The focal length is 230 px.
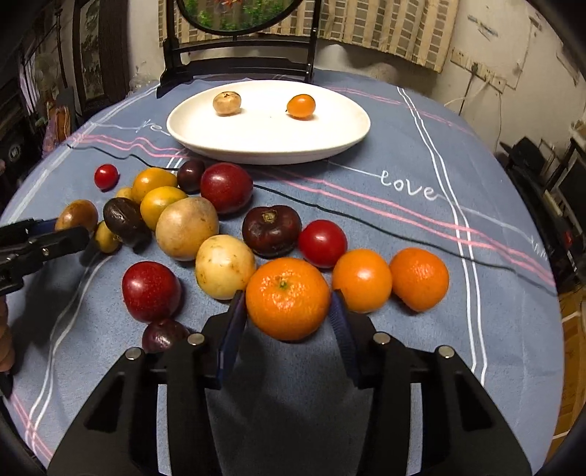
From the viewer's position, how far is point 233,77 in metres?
0.43

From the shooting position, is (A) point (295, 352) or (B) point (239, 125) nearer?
(A) point (295, 352)

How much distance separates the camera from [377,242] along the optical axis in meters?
0.17

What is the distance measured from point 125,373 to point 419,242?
0.21m

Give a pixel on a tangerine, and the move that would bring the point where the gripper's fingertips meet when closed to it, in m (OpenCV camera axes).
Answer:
[287, 297], offset (-0.002, -0.009, -0.027)

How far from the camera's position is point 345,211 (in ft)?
0.61

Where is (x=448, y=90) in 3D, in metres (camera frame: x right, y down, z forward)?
(0.758, -0.709, 0.695)

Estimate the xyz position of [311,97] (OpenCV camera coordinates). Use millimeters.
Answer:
(28, -190, 259)

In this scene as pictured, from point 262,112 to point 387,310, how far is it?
294mm

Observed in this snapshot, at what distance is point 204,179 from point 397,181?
0.615 ft

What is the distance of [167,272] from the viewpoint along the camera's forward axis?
0.378 ft

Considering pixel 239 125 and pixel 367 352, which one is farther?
pixel 239 125

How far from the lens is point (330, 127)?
0.877ft

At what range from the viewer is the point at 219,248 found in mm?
119

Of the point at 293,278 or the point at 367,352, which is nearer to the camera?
the point at 367,352

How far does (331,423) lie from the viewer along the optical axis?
0.09 metres

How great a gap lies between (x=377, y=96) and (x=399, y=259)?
0.41 m

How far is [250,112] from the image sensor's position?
11.25 inches
